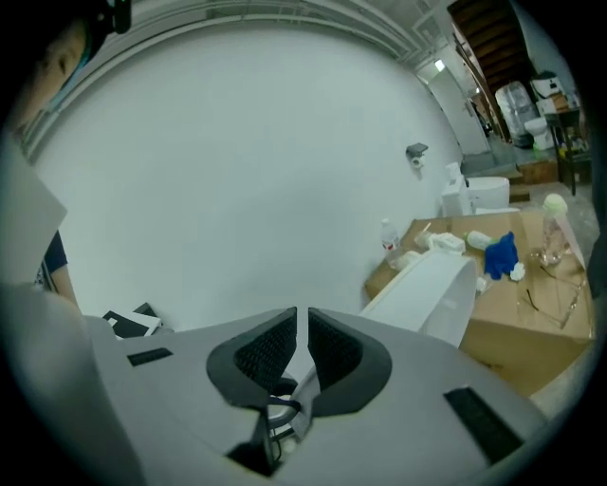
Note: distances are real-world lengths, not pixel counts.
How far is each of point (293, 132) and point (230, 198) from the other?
0.374 meters

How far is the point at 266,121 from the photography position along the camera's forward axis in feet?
1.538

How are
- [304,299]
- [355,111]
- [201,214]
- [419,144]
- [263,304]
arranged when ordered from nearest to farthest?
[201,214] → [263,304] → [304,299] → [355,111] → [419,144]

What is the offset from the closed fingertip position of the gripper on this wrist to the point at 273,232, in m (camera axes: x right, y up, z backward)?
(-0.091, 0.076, -0.371)

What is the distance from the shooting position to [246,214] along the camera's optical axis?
1.462ft

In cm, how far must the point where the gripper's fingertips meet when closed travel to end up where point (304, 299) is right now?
44.0

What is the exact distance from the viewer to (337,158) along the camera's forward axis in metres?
0.576

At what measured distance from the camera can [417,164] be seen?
0.783 m

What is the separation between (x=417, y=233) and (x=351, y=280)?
0.473m

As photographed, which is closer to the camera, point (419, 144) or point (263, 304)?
point (263, 304)

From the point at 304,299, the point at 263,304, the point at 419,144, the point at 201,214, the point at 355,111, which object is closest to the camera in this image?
the point at 201,214

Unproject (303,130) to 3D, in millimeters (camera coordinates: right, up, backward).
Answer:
(2, 461, -523)

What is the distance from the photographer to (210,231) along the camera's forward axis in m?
0.403

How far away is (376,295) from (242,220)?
598 mm

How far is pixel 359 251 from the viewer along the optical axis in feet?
1.977

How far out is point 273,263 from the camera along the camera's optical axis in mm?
475

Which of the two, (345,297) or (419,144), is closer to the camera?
(345,297)

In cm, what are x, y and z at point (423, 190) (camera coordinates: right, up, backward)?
(89.0, 35.7, -83.4)

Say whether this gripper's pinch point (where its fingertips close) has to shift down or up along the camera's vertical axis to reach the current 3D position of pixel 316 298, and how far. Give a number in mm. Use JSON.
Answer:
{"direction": "down", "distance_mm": 178}

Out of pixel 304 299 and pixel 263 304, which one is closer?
pixel 263 304

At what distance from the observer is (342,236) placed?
574 mm

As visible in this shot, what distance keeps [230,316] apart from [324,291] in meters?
0.354

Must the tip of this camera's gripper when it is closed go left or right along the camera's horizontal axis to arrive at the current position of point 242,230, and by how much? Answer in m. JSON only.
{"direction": "left", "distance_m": 0.188}

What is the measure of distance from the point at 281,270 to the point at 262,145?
0.461 m

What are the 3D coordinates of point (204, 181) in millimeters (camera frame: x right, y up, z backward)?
(-321, 186, -394)

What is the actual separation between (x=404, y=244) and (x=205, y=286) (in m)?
0.895

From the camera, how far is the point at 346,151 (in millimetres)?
595
